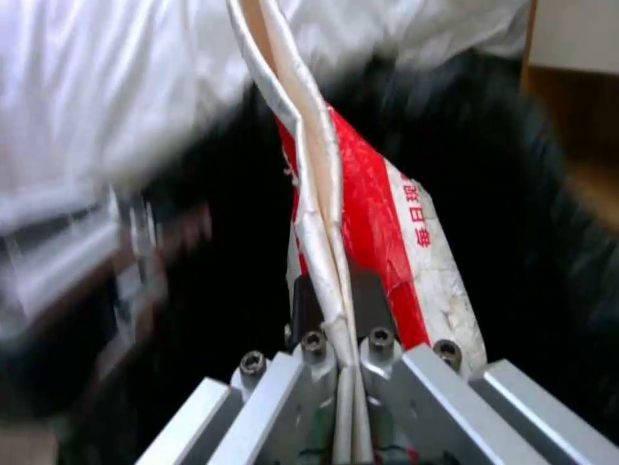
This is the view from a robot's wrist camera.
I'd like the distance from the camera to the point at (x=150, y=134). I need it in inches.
17.3 inches.
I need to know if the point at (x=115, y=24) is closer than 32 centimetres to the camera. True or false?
False.
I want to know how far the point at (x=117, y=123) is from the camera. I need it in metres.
0.421 metres.
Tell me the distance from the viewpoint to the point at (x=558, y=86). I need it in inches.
29.3 inches.
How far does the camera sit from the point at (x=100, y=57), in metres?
0.399 metres.
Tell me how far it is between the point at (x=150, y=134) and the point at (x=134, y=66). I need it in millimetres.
68 millimetres.
